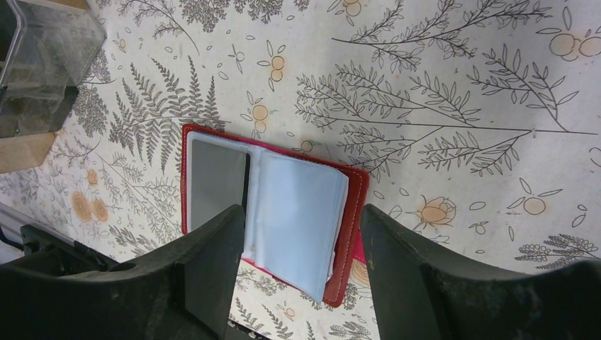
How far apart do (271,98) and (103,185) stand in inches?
9.62

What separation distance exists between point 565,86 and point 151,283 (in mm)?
181

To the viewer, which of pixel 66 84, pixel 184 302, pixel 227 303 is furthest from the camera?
pixel 66 84

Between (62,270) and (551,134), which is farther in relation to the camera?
(62,270)

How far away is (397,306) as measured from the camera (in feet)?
0.30

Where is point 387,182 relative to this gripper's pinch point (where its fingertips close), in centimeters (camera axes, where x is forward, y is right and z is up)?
(3.9, 5.2, 1.3)

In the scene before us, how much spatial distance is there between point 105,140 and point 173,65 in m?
0.13

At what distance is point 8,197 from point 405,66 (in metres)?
0.60

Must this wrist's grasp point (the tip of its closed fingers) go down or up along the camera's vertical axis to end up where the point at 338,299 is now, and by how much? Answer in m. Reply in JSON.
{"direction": "down", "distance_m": 0.072}

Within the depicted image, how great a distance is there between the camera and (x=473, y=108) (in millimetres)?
158

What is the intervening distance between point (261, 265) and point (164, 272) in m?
0.18

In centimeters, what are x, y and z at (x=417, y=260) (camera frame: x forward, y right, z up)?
(7.9, 2.9, -2.2)

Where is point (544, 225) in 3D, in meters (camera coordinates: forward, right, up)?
(0.156, 0.124, -0.027)

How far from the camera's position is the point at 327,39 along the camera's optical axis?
0.18 metres

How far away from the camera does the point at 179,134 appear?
0.26m

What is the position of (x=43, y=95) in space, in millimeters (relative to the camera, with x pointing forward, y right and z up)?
(290, -249, 75)

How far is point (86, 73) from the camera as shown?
0.30 m

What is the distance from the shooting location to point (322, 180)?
0.635ft

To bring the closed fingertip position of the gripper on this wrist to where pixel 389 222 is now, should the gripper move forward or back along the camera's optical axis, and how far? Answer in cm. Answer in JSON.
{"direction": "back", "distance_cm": 3.7}

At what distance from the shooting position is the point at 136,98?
0.910 ft

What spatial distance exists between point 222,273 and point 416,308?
6.6 centimetres

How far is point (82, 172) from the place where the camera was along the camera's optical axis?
1.156 ft

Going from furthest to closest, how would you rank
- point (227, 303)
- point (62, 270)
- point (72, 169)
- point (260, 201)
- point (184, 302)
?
point (62, 270) > point (72, 169) > point (260, 201) > point (227, 303) > point (184, 302)

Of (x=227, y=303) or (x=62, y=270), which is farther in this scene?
(x=62, y=270)

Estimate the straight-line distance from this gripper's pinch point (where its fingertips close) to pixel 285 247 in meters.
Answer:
0.08

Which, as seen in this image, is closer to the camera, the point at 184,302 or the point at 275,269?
the point at 184,302

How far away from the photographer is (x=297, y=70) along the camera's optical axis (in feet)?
0.65
